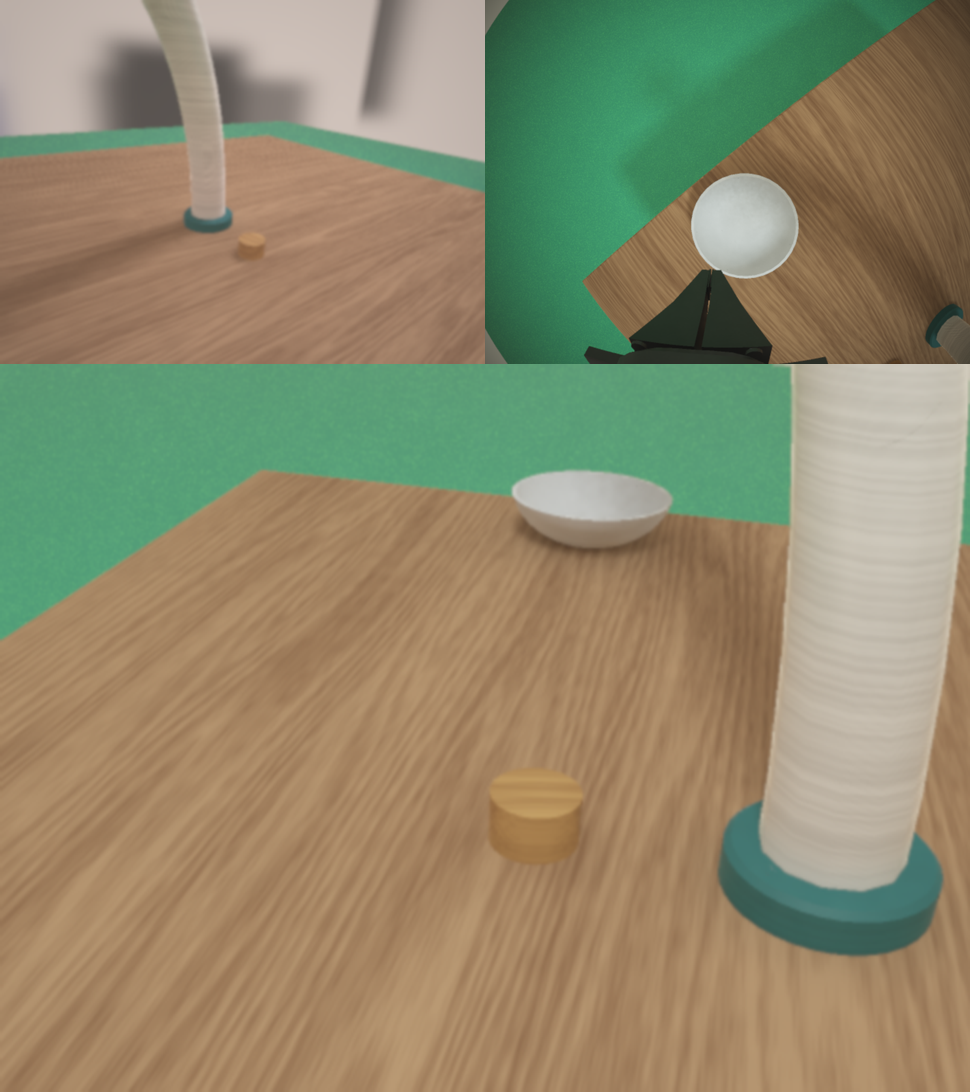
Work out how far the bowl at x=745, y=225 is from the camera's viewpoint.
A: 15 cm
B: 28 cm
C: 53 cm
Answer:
B
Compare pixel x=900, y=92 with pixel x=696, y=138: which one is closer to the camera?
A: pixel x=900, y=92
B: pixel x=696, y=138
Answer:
A
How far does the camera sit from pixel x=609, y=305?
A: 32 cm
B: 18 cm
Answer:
A
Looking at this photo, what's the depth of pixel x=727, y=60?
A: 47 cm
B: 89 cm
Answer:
B
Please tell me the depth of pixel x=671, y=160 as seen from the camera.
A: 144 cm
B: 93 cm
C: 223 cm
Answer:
B
